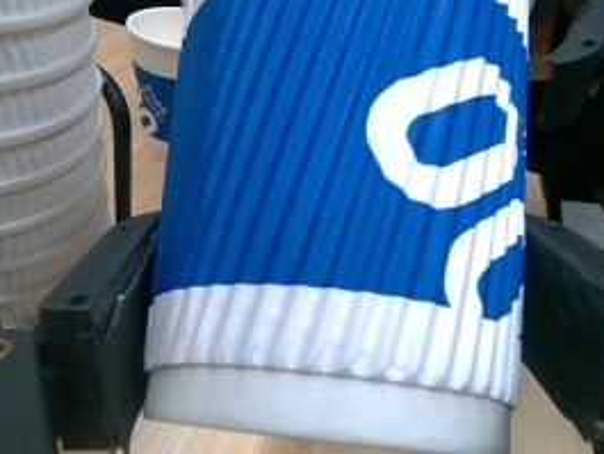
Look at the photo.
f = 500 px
Q: Do you think point (564, 304) or point (573, 62) is closer to the camera? Tell me briefly.
A: Depth-wise, of point (564, 304) and point (573, 62), the nearer is point (564, 304).
Q: Please report the distance between the lens and point (404, 204). [centimeters] Tell me briefly.
A: Looking through the camera, point (404, 204) is about 6 centimeters away.
Q: Estimate how far from the lens point (452, 96) is. [centimeters] Tell me briefly.
A: Point (452, 96) lies at roughly 6 centimeters from the camera.
Q: depth from camera for point (539, 345)
[centimeters] Tell me briefly.
A: The z-distance from the camera to point (539, 345) is 8 centimeters.
Q: depth of point (322, 124)
[centimeters] Tell me briefly.
A: In this image, the depth of point (322, 124) is roughly 6 centimeters.
Q: Tell me how far it is between point (539, 345) and point (372, 33). [centimeters] Tell me briefly.
A: In the real scene, point (539, 345) and point (372, 33) are separated by 5 centimeters, point to point.
Q: Depth to point (372, 33), please. [centimeters] Tell me briefly.
A: Relative to the camera, point (372, 33) sits at a depth of 6 centimeters.
